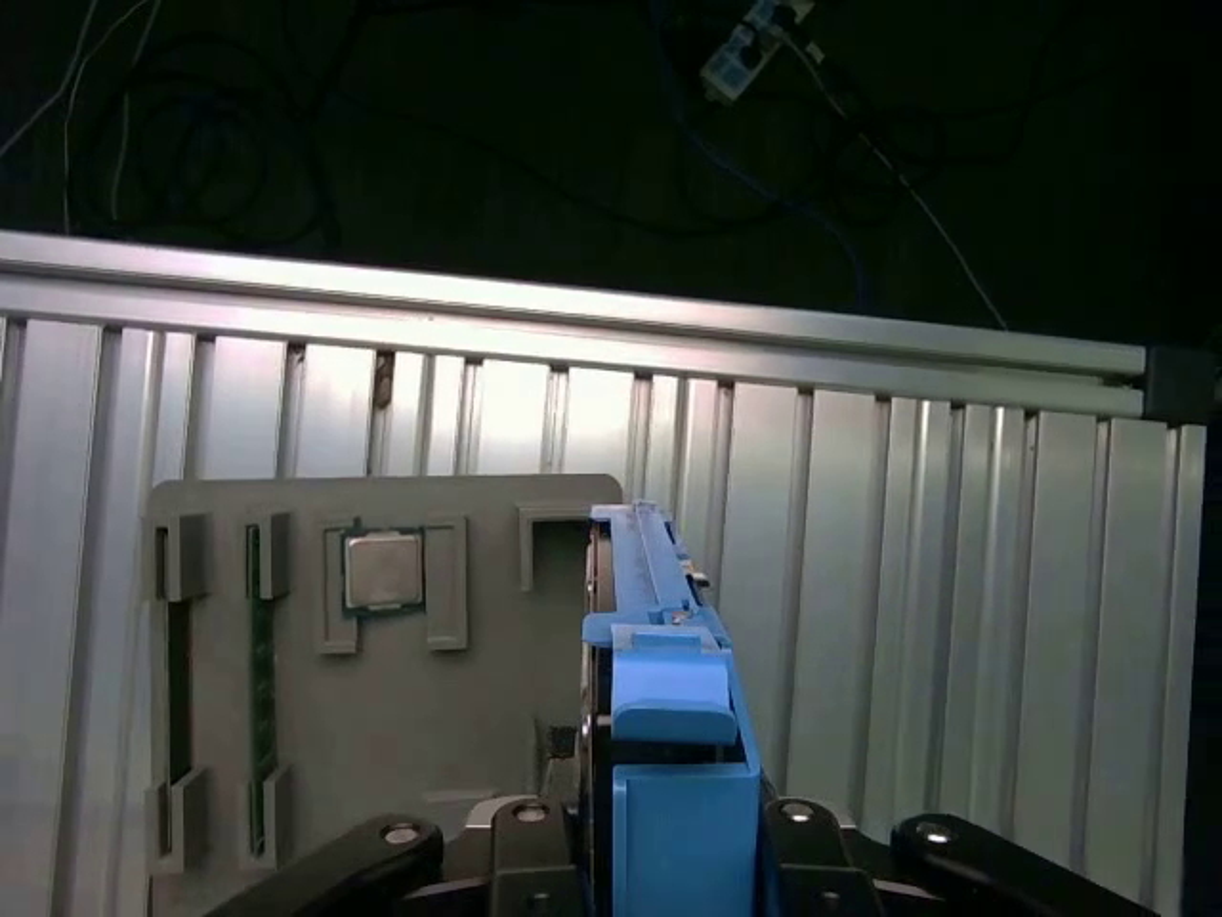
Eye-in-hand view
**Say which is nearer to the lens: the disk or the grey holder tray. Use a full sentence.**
In this photo, of the disk and the grey holder tray, the one closer to the camera is the disk.

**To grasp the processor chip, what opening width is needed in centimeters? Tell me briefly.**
The breadth of the processor chip is about 3 centimeters.

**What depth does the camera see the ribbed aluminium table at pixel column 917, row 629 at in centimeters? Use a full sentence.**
The distance from the camera to the ribbed aluminium table comes out to 37 centimeters.

